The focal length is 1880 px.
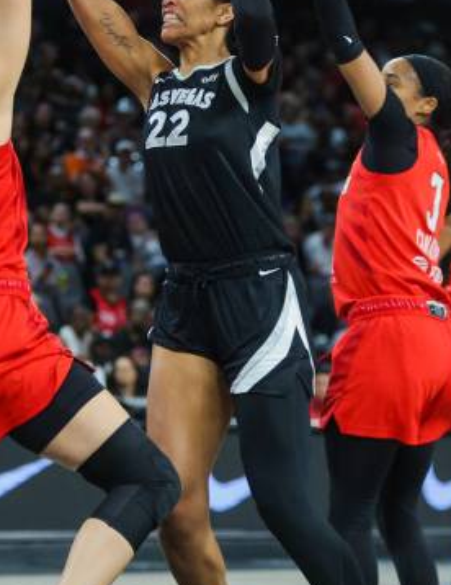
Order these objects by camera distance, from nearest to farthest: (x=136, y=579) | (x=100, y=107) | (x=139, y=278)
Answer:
1. (x=136, y=579)
2. (x=139, y=278)
3. (x=100, y=107)

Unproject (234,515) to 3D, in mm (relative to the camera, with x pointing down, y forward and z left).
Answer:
(1628, 13715, -65)

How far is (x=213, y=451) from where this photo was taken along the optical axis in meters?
5.81

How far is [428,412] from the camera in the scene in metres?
6.18

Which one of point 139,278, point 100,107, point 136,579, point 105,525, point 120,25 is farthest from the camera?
point 100,107

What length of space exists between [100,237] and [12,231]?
41.5ft

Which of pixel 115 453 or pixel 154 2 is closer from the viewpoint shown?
pixel 115 453

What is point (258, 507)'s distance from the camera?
564cm

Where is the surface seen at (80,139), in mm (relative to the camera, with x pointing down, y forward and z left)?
(-1607, 19687, 1521)

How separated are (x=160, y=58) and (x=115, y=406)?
1409 mm

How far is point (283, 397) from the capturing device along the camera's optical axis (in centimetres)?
558

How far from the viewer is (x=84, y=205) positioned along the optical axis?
18.5 metres

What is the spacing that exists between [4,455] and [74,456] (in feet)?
24.5

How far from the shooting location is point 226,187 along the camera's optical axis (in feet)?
18.6

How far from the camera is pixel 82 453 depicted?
528 cm

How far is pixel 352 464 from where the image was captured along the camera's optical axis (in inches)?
237

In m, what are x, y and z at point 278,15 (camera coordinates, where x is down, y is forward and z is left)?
(-3.87, 26.22, -0.74)

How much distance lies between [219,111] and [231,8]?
41 centimetres

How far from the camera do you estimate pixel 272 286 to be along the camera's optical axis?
5698 mm

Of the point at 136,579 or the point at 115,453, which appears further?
the point at 136,579

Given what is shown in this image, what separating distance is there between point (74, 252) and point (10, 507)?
5.25m

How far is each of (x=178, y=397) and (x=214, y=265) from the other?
0.42m

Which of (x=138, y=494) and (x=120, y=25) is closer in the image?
(x=138, y=494)
